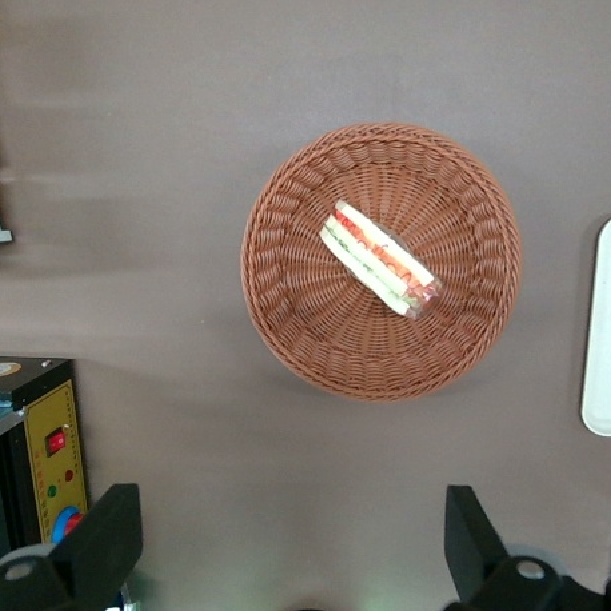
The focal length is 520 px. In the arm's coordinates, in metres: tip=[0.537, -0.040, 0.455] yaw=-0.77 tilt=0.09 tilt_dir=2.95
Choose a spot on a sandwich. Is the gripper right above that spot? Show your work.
Sandwich: at (382, 258)
Where the gripper would land: (352, 290)
Offset right in the picture ≈ 0.032 m
Offset up in the picture ≈ 0.043 m
Picture right, in the arm's axes = (cos(yaw), sin(yaw)) = (cos(-0.77), sin(-0.77)) = (0.718, -0.696)
Picture up, in the arm's axes = (-sin(yaw), cos(yaw)) = (0.696, 0.718)
Move = offset right · picture right + offset up · picture up = 0.032 · (0.718, -0.696) + 0.043 · (0.696, 0.718) = (0.053, 0.009) m
New position = tip + move = (0.537, -0.040) + (0.053, 0.009) = (0.590, -0.031) m
Length of the move = √(0.053² + 0.009²) = 0.054 m
Lined up (within 0.02 m)? 0.054 ≥ 0.02, so no
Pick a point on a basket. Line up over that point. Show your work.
Basket: at (306, 334)
Where the gripper would land: (352, 290)
Offset right in the picture ≈ -0.054 m
Offset up in the picture ≈ -0.052 m
Picture right, in the arm's axes = (cos(yaw), sin(yaw)) = (cos(-0.77), sin(-0.77)) = (0.718, -0.696)
Picture up, in the arm's axes = (-sin(yaw), cos(yaw)) = (0.696, 0.718)
Move = offset right · picture right + offset up · picture up = -0.054 · (0.718, -0.696) + (-0.052) · (0.696, 0.718) = (-0.075, 0.000) m
New position = tip + move = (0.537, -0.040) + (-0.075, 0.000) = (0.462, -0.040) m
Length of the move = √((-0.075)² + 0.000²) = 0.075 m
Lined up before moving (within 0.02 m)? 0.075 ≥ 0.02, so no
